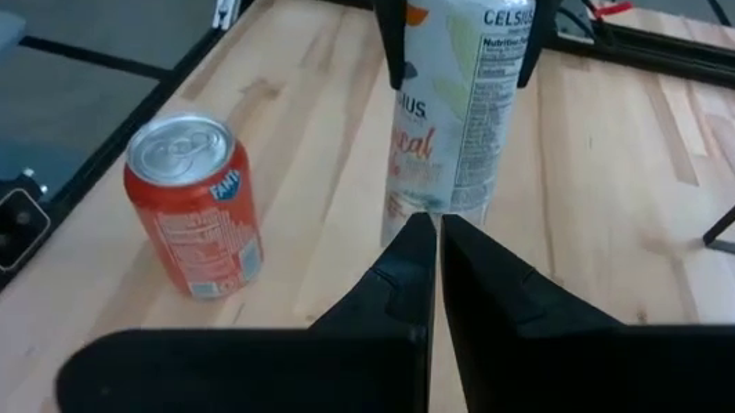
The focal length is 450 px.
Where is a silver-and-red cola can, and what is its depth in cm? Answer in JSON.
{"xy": [187, 171], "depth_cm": 23.3}
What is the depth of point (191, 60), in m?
0.480
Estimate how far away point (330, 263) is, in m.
0.342
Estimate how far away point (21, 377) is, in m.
0.262
